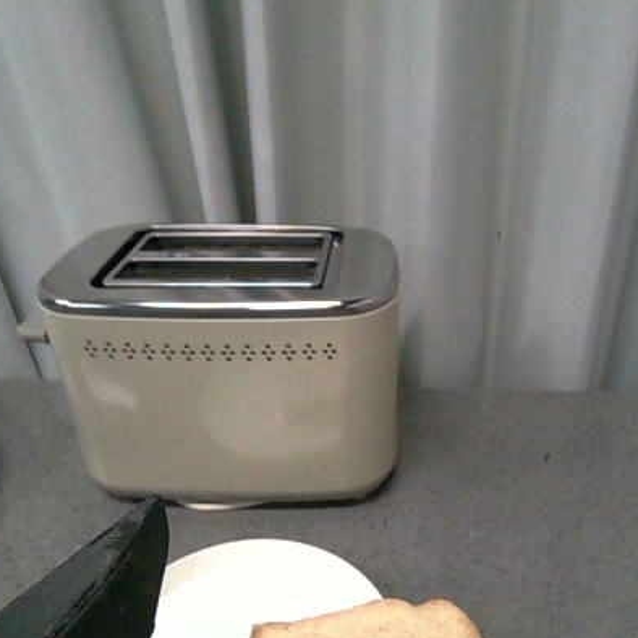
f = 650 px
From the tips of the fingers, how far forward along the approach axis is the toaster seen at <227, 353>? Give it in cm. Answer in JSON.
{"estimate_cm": 30.2}
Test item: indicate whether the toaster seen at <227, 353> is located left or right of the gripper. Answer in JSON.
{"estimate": "left"}
